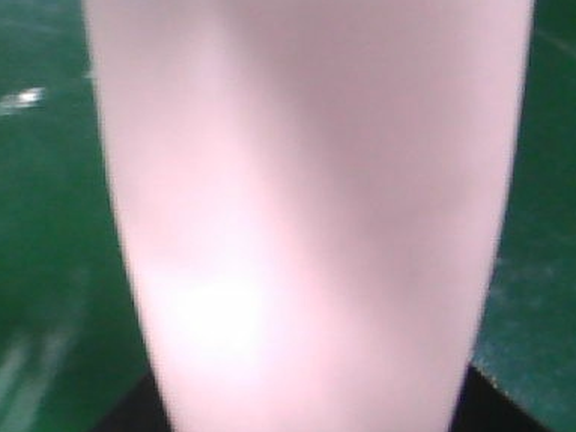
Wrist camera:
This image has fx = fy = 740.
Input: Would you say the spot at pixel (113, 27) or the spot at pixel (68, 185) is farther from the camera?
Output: the spot at pixel (68, 185)
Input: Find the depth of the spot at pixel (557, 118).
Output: 13.9 cm
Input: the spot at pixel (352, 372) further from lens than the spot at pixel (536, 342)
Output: no
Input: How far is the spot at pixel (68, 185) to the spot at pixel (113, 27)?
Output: 7.1 cm
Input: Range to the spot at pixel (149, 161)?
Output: 7.9 cm
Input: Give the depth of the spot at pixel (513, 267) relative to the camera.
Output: 15.2 cm
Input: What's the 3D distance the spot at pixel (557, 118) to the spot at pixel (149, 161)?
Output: 9.0 cm
